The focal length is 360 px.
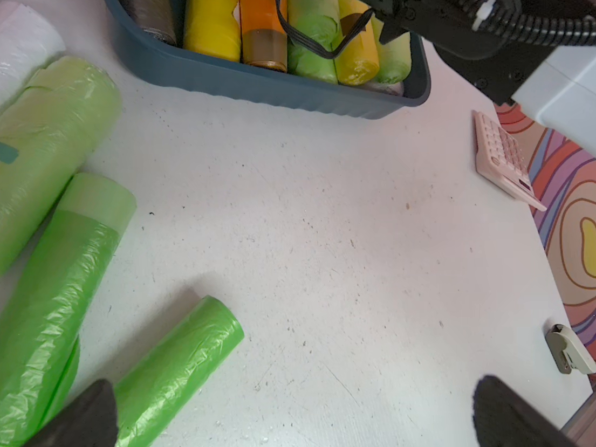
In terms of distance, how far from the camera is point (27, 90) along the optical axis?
0.22 m

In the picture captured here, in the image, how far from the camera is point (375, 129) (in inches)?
18.03

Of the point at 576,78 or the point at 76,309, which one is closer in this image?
the point at 576,78

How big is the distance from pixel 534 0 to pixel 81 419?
0.777 ft

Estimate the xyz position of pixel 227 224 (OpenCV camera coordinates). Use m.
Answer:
(-0.062, -0.001, 0.319)

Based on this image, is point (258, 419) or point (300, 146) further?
point (300, 146)

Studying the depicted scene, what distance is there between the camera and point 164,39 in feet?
0.93

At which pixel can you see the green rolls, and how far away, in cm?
(173, 377), 23.4 cm

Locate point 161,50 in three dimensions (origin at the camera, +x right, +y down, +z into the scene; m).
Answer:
(-0.095, -0.112, 0.241)

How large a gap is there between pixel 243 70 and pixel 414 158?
29.3 cm

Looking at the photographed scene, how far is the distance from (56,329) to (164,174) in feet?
0.44

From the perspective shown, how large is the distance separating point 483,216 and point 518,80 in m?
0.39

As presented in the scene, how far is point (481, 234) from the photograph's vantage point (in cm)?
53.2

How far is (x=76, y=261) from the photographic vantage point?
8.52 inches

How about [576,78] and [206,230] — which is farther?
[206,230]

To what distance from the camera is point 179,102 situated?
31.8cm

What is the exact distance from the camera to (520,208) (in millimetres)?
613

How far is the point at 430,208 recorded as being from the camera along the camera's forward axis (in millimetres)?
482
